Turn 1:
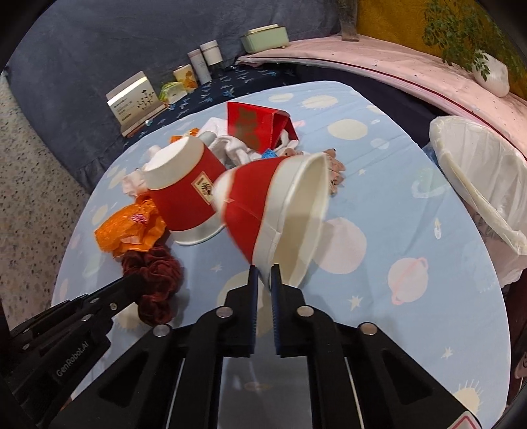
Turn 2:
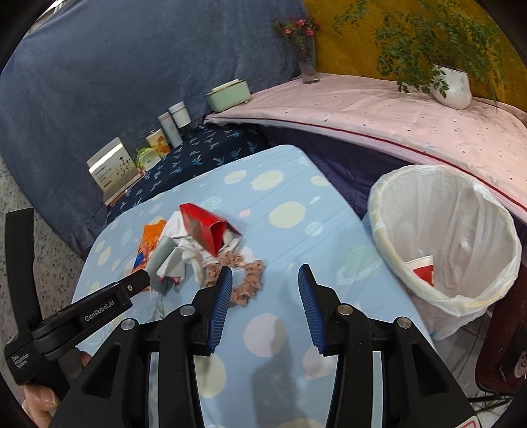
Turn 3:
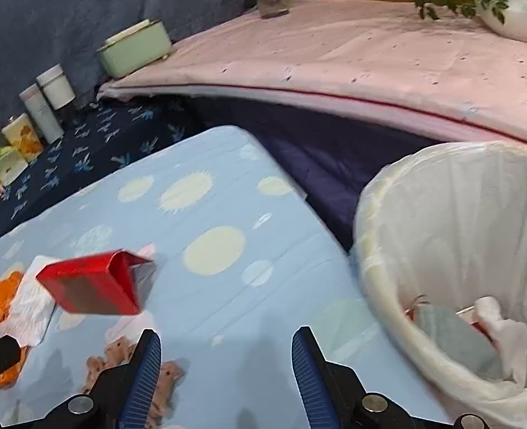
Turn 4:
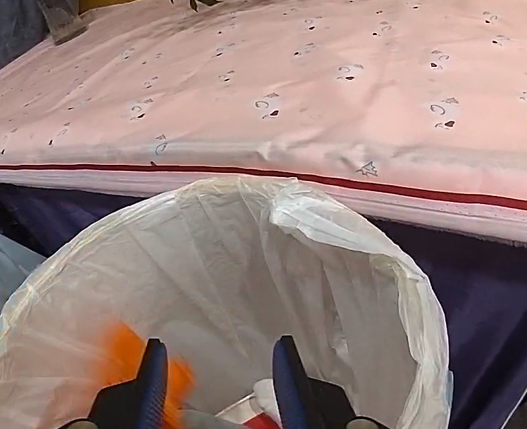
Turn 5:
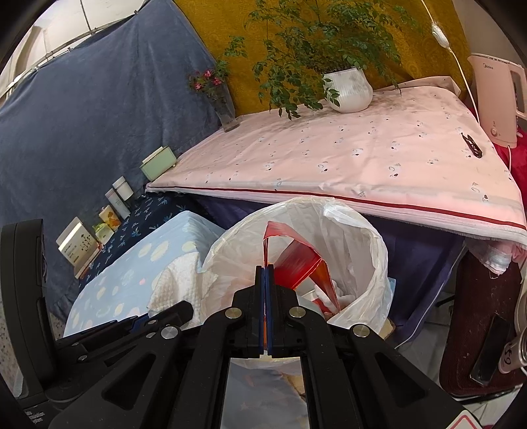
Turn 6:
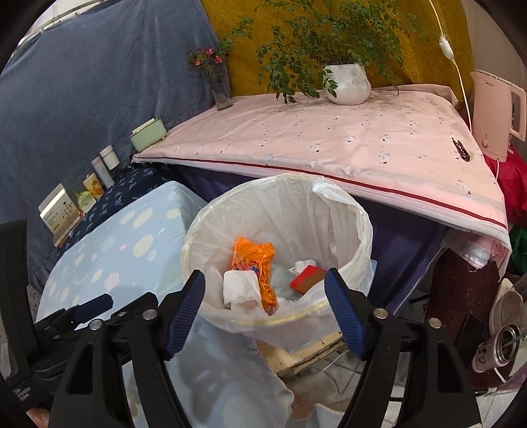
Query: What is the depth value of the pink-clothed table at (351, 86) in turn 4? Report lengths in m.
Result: I'd estimate 0.293 m.
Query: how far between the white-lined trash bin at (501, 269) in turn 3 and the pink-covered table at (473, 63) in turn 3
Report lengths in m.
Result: Just about 0.279 m.
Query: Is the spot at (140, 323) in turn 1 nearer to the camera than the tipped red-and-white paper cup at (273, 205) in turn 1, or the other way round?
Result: The tipped red-and-white paper cup at (273, 205) in turn 1 is nearer.
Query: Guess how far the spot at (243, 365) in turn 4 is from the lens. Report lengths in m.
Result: Depth: 0.370 m.
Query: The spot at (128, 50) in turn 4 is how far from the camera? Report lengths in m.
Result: 0.576 m from the camera.
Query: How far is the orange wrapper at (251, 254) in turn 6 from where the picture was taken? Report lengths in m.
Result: Looks like 0.364 m.
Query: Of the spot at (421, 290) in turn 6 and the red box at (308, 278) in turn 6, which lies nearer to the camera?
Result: The red box at (308, 278) in turn 6 is nearer.
